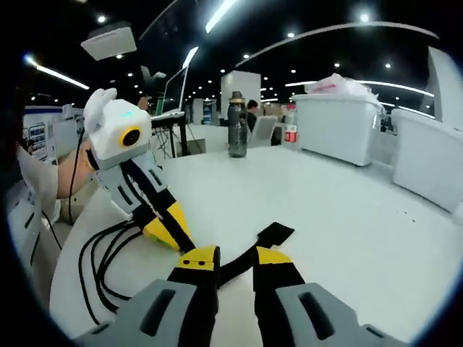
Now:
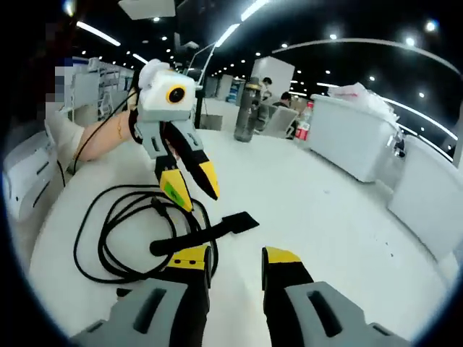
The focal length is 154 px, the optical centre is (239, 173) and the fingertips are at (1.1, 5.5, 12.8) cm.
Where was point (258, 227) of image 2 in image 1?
[294, 233]
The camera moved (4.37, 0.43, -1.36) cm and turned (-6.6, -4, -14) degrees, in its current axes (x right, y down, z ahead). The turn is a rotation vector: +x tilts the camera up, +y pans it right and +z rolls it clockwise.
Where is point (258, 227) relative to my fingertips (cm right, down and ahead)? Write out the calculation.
Same point in image 1: (294, 233)
Lens distortion: too large to triangulate
Estimated depth ≈ 20.5 cm
Right of the camera ≈ 2.6 cm
Down from the camera ≈ 7.5 cm
Offset = (right, down, depth) - fingertips = (2.6, 7.5, 20.5) - (1.1, 5.5, 12.8) = (1.5, 2.0, 7.7) cm
Between the fingers? no
